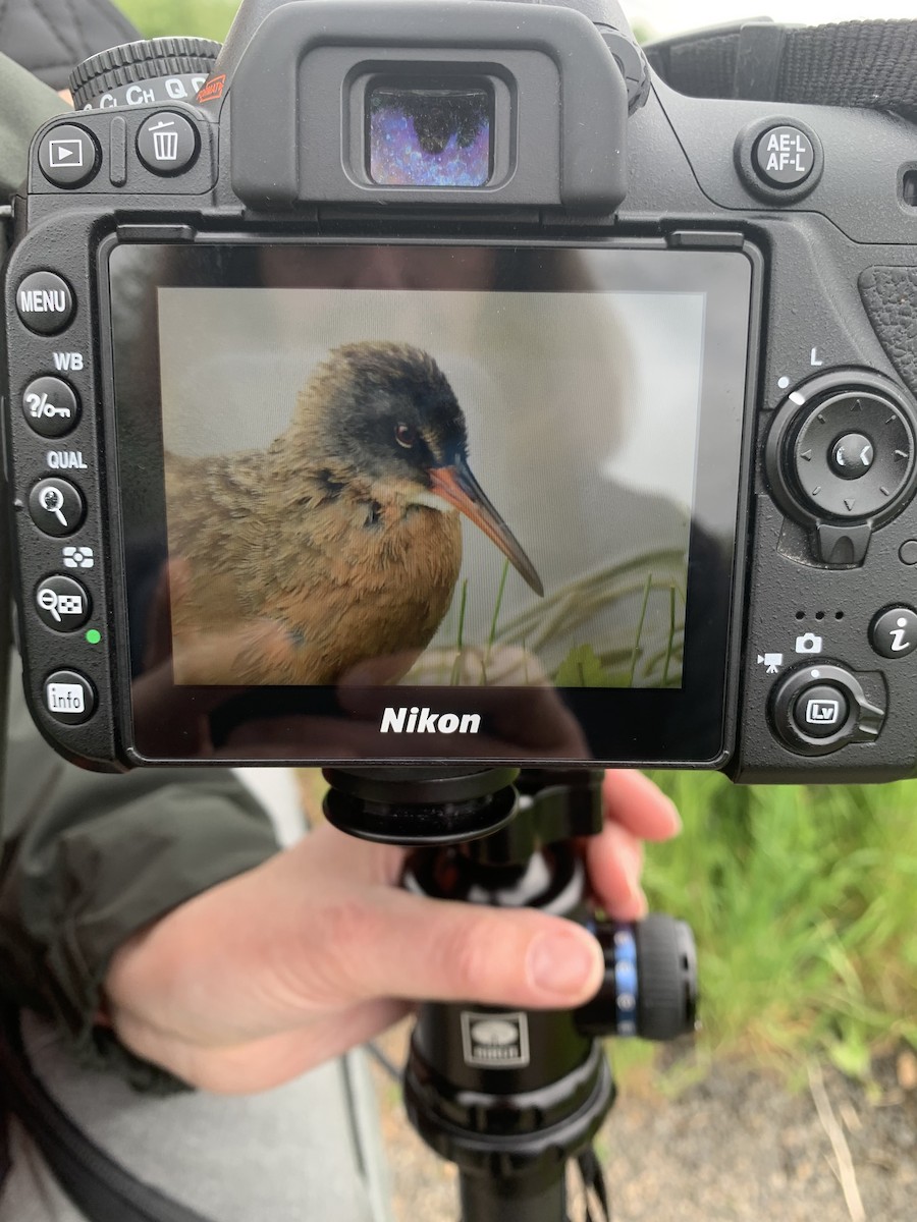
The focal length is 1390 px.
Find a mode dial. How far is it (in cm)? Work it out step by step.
Pixel: (143, 73)
Opposite edges: (69, 88), (219, 53)
Size in pixels = sqrt((219 - 69)**2 + (88 - 53)**2) = 154 px
Physical size ~ 1.9 cm
Depth = focal length * physical size / size in pixels = 1390 * 1.9 / 154 = 17.1 cm
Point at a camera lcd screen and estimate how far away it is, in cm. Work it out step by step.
Pixel: (433, 494)
Opposite edges: (124, 475), (736, 513)
Size in pixels = sqrt((736 - 124)**2 + (513 - 475)**2) = 613 px
Physical size ~ 7.4 cm
Depth = focal length * physical size / size in pixels = 1390 * 7.4 / 613 = 16.8 cm
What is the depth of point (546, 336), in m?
0.17
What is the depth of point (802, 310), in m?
0.17
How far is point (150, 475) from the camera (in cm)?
16.9
